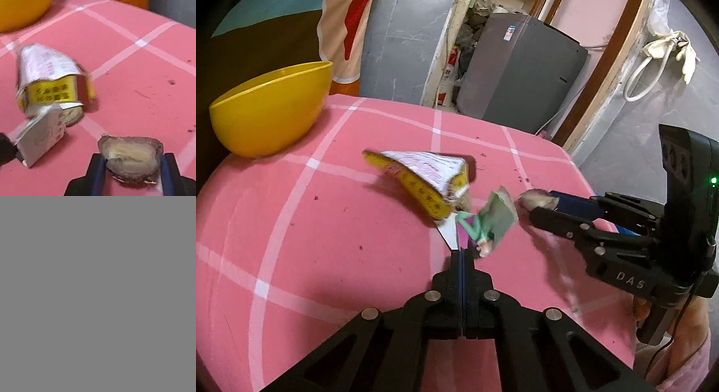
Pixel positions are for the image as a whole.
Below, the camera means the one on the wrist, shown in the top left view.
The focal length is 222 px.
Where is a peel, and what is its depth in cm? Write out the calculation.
Location: (131, 157)
Opposite edges: (105, 158), (160, 161)
Apparent size = sqrt((160 - 105)^2 + (161 - 158)^2) = 55 px
Actual size: about 2.9 cm
Distance from the camera = focal length * actual size / apparent size = 222 * 2.9 / 55 = 11.7 cm
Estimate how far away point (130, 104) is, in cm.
17.1
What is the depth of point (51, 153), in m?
0.14
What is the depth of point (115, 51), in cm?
21.5
